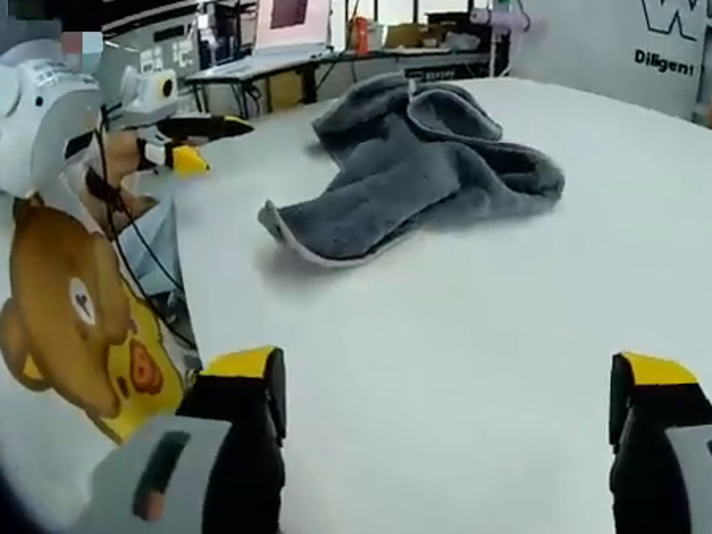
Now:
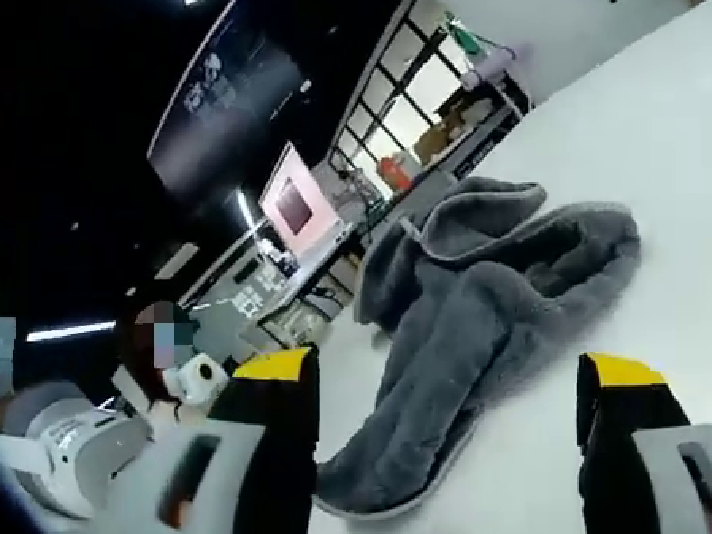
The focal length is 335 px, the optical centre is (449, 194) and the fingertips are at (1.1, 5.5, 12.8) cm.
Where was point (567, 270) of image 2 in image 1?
[510, 182]
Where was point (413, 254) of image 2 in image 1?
[391, 106]
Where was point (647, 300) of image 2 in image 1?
[548, 230]
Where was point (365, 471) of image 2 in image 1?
[323, 224]
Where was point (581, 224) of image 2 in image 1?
[538, 164]
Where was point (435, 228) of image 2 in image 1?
[421, 102]
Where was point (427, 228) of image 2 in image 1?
[418, 98]
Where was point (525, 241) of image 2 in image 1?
[494, 150]
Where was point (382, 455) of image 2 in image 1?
[343, 218]
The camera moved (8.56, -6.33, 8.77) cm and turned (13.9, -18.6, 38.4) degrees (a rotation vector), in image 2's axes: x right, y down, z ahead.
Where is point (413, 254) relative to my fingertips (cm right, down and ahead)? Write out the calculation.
Match in image 1: (391, 106)
Lens distortion: small
Corrected for the turn = (391, 106) rotated by (-13.9, 18.6, -38.4) degrees = (479, 203)
Parallax in x = 479 − 413 = 66 px
Pixels from centre = 479 − 449 = 30 px
Depth = (focal length × move right − pixels from centre × move ahead) ÷ parallax = (335 × 8.56 − 30 × 8.77) ÷ 66 = (2867.6 − 263.1) ÷ 66 = 2604.5 ÷ 66 = 39.5 cm
Right of the camera ≈ -4.4 cm
Down from the camera ≈ 7.2 cm
Offset = (right, down, depth) − fingertips = (-4.4, 7.2, 39.5) − (1.1, 5.5, 12.8) = (-5.5, 1.7, 26.7) cm
Between the fingers? no
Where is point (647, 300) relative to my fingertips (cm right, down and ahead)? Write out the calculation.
Match in image 1: (548, 230)
Lens distortion: too large to triangulate
Depth ≈ 16.9 cm
Right of the camera ≈ 12.0 cm
Down from the camera ≈ 6.4 cm
Offset = (right, down, depth) − fingertips = (12.0, 6.4, 16.9) − (1.1, 5.5, 12.8) = (10.9, 0.9, 4.1) cm
Between the fingers? no
